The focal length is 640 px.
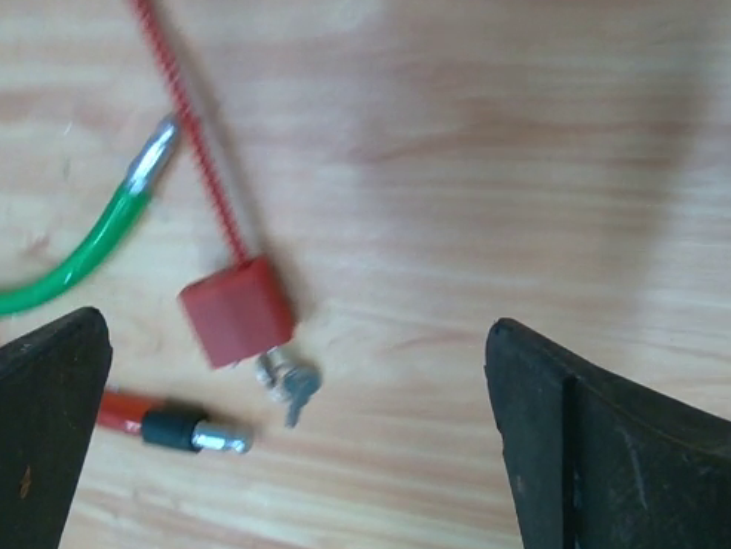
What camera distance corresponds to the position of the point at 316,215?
0.219m

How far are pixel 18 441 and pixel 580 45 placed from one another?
0.532 feet

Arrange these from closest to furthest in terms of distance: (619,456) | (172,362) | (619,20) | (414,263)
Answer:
(619,456)
(619,20)
(414,263)
(172,362)

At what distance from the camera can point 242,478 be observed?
0.283 metres

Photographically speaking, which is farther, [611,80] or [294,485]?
[294,485]

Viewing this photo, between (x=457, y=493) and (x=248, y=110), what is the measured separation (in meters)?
0.161

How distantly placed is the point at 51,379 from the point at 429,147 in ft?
0.420

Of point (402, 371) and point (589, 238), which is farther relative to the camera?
point (402, 371)

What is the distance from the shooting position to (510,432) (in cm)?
13.1

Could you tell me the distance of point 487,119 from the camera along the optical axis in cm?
18.8

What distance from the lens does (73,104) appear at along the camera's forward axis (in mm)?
233

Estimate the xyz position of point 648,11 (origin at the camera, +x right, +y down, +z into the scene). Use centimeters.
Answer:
(7.3, -6.8, 16.5)

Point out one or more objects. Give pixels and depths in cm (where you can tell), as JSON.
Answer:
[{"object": "small red padlock", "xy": [239, 313], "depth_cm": 22.2}, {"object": "key", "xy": [295, 388], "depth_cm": 24.7}, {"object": "thin red cable", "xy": [169, 58]}]

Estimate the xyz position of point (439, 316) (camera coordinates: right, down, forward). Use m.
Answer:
(0.025, 0.014, 0.219)

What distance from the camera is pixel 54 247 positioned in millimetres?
265

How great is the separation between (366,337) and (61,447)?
0.421ft

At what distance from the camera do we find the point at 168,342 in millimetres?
265

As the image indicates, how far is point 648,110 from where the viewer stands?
17.4 cm
